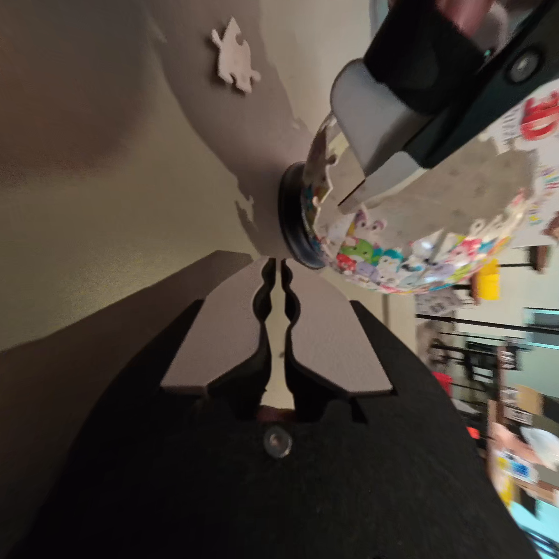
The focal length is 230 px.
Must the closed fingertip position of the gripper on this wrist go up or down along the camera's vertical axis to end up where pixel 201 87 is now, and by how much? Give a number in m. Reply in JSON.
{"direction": "up", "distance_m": 0.095}

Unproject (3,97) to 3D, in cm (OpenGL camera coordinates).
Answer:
(-9.0, 5.9, -7.6)

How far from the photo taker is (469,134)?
3.37 inches

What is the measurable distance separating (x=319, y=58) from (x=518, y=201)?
0.212 metres

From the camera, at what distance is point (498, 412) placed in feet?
9.277

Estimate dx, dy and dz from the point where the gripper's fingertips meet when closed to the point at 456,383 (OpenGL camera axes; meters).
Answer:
(3.239, -1.908, -4.145)

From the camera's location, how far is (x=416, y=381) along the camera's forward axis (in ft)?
0.215

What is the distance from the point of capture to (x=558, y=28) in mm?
63

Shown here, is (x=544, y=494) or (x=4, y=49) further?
(x=544, y=494)

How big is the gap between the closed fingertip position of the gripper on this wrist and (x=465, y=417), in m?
4.733

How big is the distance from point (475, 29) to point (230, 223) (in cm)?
12.5

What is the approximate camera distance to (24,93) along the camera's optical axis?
80mm

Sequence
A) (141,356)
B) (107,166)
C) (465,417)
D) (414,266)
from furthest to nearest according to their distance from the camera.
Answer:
(465,417) > (414,266) > (107,166) > (141,356)

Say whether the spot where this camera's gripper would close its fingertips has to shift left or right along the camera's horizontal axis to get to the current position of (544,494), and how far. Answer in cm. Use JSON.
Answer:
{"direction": "right", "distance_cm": 410.9}

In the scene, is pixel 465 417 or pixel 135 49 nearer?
pixel 135 49

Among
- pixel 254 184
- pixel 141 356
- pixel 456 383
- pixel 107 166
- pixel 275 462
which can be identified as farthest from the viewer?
pixel 456 383

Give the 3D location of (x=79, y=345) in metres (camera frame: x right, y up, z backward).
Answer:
(-0.077, -0.025, -0.090)

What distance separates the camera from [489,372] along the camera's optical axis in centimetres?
380.5

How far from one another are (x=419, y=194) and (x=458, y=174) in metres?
0.023

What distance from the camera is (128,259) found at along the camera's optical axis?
10.2cm

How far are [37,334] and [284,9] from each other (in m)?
0.261

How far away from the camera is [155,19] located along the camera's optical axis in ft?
0.364

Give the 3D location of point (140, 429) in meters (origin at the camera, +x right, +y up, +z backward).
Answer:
(-0.032, -0.035, -0.054)

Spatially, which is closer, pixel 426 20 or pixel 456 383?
pixel 426 20

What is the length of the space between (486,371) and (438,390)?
5265mm

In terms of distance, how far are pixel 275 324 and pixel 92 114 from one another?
0.472 feet

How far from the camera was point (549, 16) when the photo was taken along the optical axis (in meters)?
0.062
